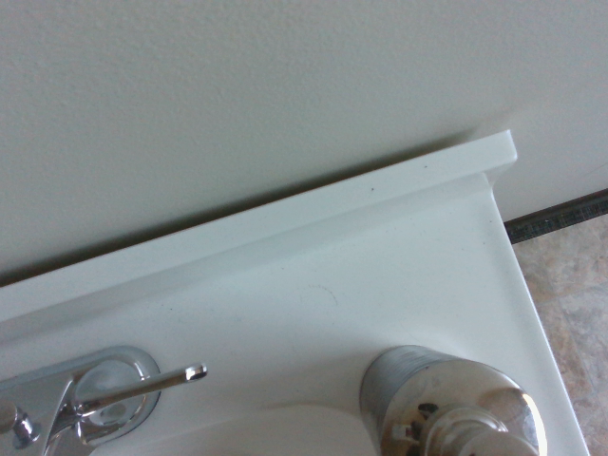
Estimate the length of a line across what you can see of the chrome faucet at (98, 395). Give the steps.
Physical size: about 5.1 cm
Edges: (87, 356), (111, 439)
Apparent size = sqrt((111 - 87)^2 + (439 - 356)^2) = 86 px
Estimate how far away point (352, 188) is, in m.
0.32
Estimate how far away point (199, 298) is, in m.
0.36
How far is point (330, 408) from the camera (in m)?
0.36
